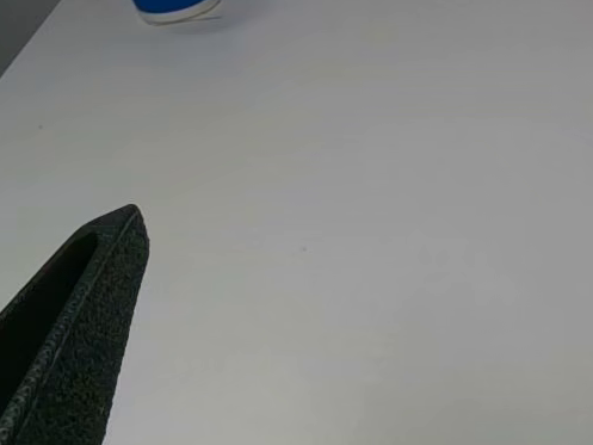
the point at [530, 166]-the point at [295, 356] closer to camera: The point at [295, 356]
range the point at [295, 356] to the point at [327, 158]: 5 in
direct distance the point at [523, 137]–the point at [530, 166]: 1 in
